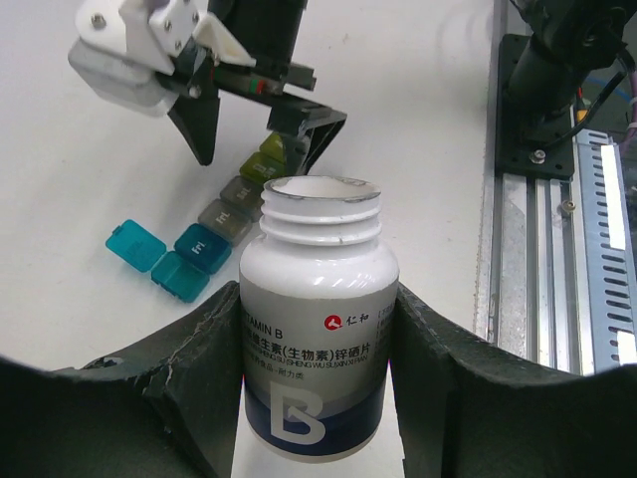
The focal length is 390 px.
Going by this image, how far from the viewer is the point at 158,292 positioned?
0.317 metres

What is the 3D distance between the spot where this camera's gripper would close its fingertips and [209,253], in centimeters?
17.9

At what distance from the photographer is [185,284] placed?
29.6 centimetres

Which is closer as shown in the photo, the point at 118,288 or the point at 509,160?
the point at 118,288

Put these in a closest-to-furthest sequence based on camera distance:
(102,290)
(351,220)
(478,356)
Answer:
(478,356) → (351,220) → (102,290)

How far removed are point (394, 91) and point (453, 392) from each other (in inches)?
15.72

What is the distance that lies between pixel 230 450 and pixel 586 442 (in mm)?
101

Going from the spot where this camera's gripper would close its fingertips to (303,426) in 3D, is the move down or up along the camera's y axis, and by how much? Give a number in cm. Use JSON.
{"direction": "down", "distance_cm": 3.7}

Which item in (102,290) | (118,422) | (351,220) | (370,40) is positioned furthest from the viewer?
(370,40)

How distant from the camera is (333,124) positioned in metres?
0.285

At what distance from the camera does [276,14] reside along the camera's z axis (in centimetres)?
22.6

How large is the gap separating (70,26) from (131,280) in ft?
1.218

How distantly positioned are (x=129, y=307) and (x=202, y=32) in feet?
0.723

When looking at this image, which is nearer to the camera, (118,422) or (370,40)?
(118,422)

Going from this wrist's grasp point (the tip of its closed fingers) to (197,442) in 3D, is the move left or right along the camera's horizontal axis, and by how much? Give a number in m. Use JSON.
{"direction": "left", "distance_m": 0.027}

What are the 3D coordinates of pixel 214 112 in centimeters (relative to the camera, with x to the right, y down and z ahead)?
(-8.6, -10.7, 31.9)

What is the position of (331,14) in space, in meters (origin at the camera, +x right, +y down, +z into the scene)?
(0.016, -0.283, 0.479)

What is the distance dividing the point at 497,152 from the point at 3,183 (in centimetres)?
47.5

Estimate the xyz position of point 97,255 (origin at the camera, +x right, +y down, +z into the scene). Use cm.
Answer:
(-19.1, 1.1, 33.3)

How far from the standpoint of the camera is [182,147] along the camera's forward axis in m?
0.385

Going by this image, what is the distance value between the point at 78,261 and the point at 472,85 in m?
0.425

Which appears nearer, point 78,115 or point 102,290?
point 102,290

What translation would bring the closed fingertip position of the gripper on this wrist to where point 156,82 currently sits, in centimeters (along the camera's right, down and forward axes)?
(-7.4, -9.2, 2.8)

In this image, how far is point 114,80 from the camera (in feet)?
0.564

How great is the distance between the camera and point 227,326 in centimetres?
10.9

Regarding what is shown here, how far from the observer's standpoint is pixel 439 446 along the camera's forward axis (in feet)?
0.258

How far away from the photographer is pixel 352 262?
0.353 feet
